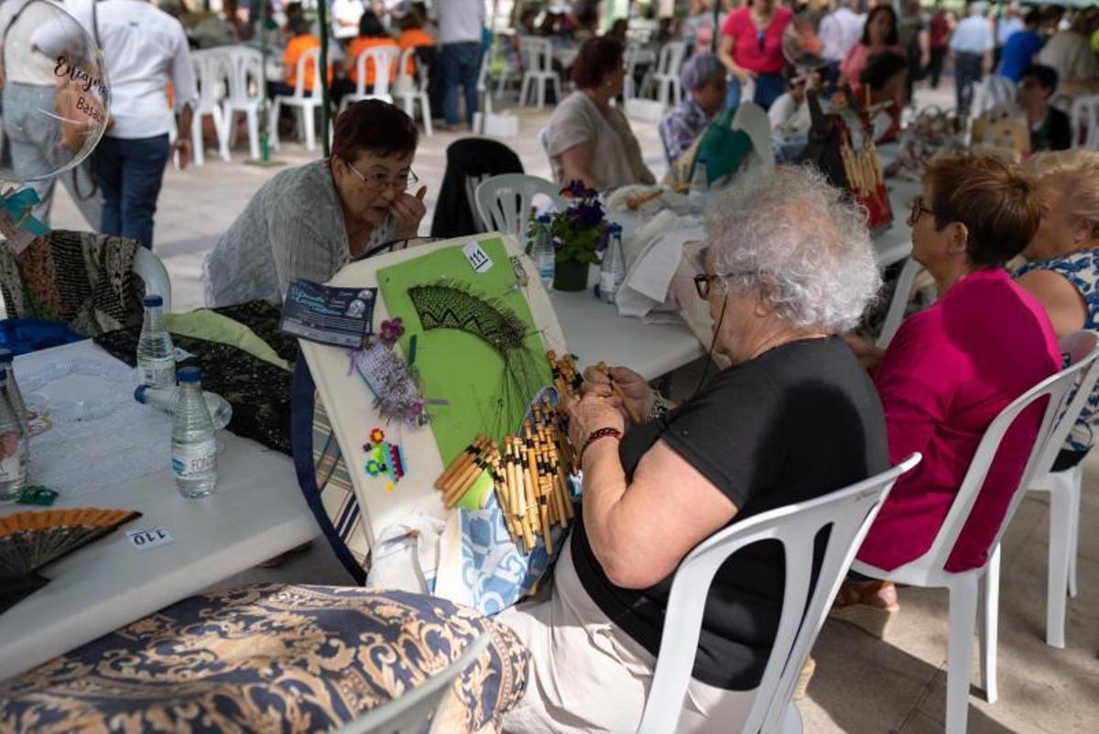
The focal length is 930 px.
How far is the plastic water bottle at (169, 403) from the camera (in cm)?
193.8
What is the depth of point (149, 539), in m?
1.500
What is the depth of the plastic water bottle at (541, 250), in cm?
293.4
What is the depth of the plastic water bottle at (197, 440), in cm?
160.3
